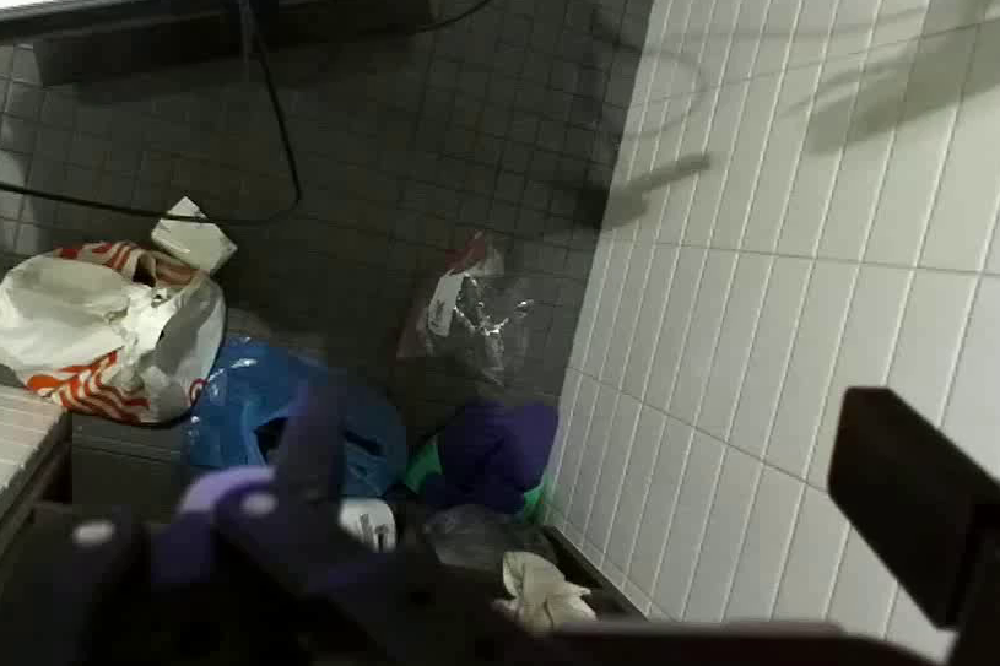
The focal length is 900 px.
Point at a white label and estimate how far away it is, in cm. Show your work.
Position in the image: (444, 301)
Opposite edges: (434, 333), (451, 273)
Span in pixels = sqrt((451 - 434)^2 + (333 - 273)^2) = 62 px
Physical span: about 9.9 cm
Depth = focal length * physical span / span in pixels = 900 * 9.9 / 62 = 143.7 cm
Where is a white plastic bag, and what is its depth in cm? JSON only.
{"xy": [107, 328], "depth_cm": 123.2}
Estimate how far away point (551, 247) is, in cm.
155.1
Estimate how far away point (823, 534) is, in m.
0.887
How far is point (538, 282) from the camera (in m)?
1.552
